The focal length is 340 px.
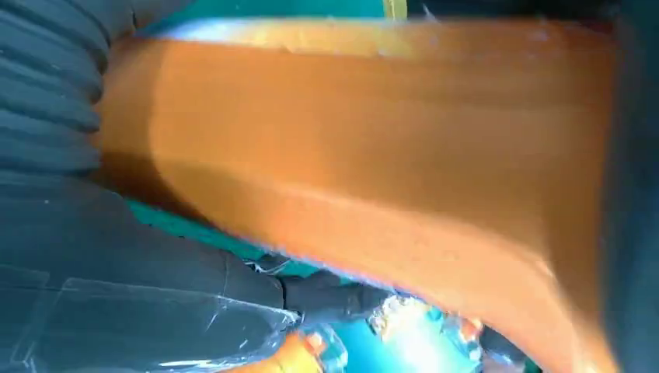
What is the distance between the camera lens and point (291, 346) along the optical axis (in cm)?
28.6

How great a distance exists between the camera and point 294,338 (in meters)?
0.29

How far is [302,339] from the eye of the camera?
0.29 meters
